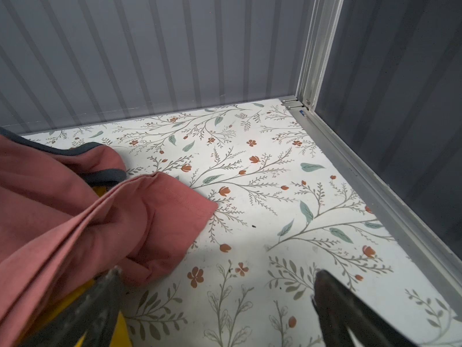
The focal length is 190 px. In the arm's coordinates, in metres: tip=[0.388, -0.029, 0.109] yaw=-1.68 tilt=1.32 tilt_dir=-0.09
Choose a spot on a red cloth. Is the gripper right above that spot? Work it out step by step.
Red cloth: at (52, 243)
Going straight down, the gripper lands at: (222, 332)
Gap right in the picture ≈ -0.084 m
Gap up in the picture ≈ 0.014 m
Picture right, in the arm's axes = (cos(yaw), sin(yaw)) = (cos(-1.68), sin(-1.68)) = (-0.109, -0.994)
Picture up, in the arm's axes = (-sin(yaw), cos(yaw)) = (0.994, -0.109)
Move = gap right · picture right + gap up · picture up = -0.084 · (-0.109, -0.994) + 0.014 · (0.994, -0.109) = (0.023, 0.082) m
New position = tip + move = (0.388, -0.029) + (0.023, 0.082) = (0.411, 0.053) m
Distance to move = √(0.023² + 0.082²) = 0.085 m
Lined up (within 0.02 m)? 0.085 ≥ 0.02, so no
